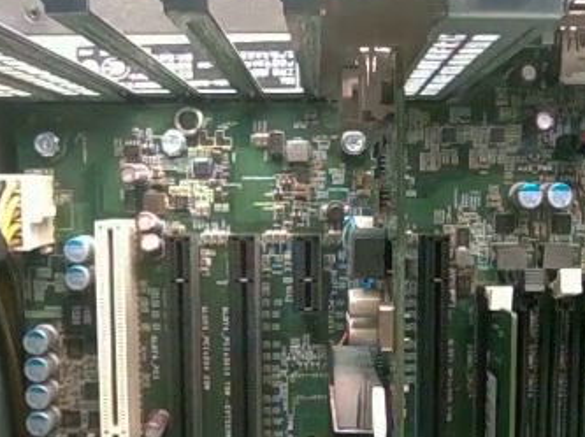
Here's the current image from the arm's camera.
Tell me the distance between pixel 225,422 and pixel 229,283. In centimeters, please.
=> 4.7 cm
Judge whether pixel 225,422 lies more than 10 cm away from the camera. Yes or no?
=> yes
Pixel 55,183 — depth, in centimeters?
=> 23.1 cm
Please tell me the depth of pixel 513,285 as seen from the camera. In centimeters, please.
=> 21.2 cm
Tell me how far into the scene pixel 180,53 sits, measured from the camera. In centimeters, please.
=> 16.3 cm
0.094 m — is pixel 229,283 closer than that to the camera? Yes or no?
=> no
